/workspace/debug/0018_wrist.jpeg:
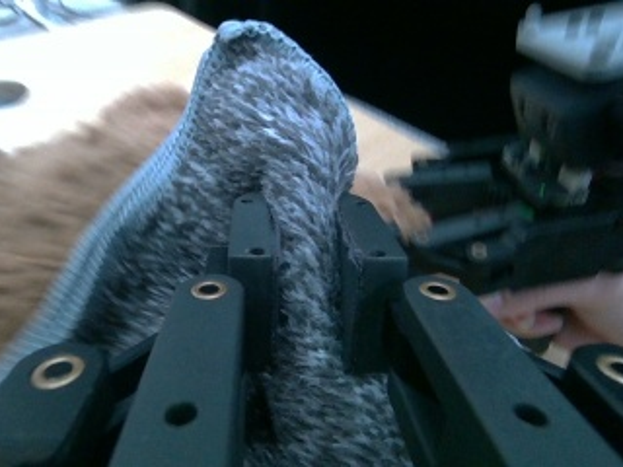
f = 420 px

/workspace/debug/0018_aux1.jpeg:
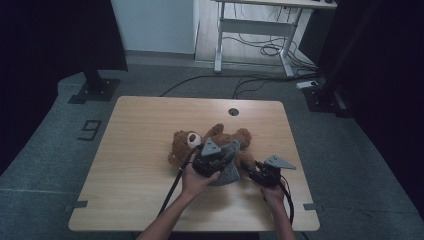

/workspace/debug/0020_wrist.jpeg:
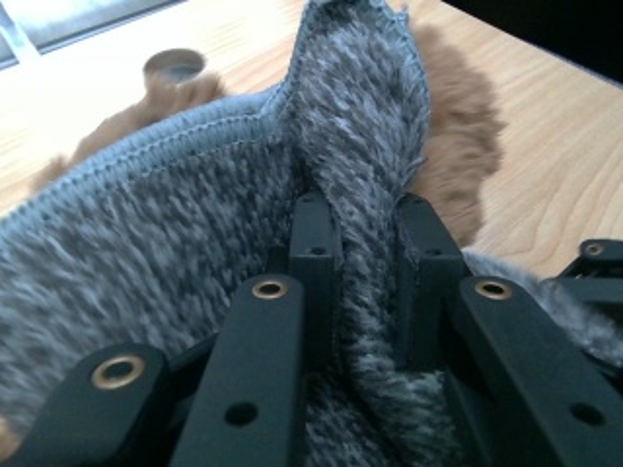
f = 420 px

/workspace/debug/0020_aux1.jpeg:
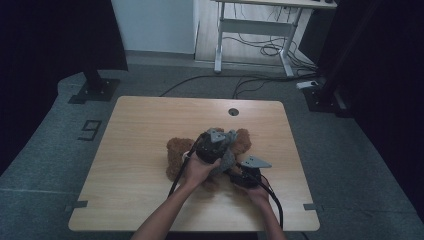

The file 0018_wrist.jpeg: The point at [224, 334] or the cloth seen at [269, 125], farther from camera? cloth seen at [269, 125]
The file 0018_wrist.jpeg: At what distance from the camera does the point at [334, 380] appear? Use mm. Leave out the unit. 92
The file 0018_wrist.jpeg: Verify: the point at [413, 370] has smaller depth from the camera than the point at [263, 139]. yes
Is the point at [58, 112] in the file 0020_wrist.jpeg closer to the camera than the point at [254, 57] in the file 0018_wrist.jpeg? no
